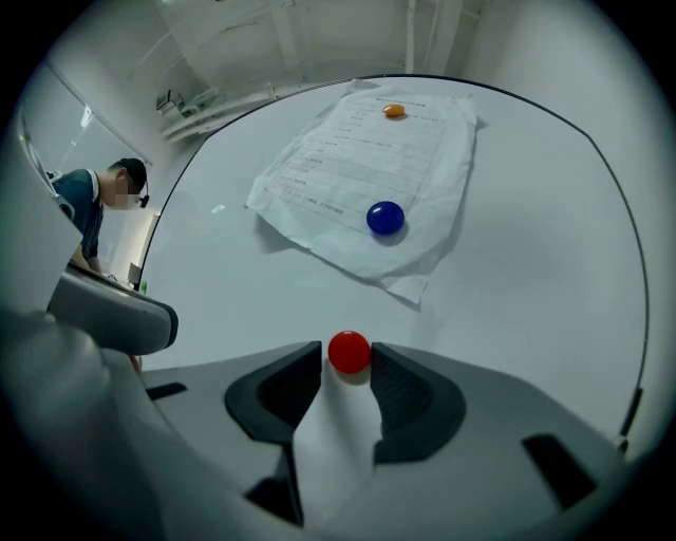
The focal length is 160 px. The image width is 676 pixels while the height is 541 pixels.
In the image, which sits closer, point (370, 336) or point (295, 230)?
point (370, 336)

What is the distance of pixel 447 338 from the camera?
0.305ft

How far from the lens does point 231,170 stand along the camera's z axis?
21.9cm

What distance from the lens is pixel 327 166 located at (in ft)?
0.507

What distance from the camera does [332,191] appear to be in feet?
0.475

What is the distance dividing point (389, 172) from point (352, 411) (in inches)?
8.05

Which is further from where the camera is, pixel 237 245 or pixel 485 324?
pixel 237 245

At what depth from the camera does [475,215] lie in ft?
0.345

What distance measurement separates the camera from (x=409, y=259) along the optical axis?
11.1 cm

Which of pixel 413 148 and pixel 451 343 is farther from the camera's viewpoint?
pixel 413 148

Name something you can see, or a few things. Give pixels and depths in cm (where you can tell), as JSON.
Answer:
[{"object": "small orange magnet", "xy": [393, 109]}, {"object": "small round red magnet", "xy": [350, 352], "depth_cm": 11.2}, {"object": "round blue magnet", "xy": [386, 217], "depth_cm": 11.5}, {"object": "crumpled printed paper sheet", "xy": [354, 159], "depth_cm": 14.9}]

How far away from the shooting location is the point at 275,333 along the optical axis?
127mm

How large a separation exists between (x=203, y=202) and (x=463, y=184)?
372 mm

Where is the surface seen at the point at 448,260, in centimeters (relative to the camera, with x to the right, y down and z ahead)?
(7.9, -0.6, 10.5)

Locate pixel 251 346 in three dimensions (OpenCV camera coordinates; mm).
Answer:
(-83, 73, 130)

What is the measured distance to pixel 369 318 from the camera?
111 millimetres

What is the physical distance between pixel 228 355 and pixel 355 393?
0.132 metres

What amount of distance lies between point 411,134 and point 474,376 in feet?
0.806
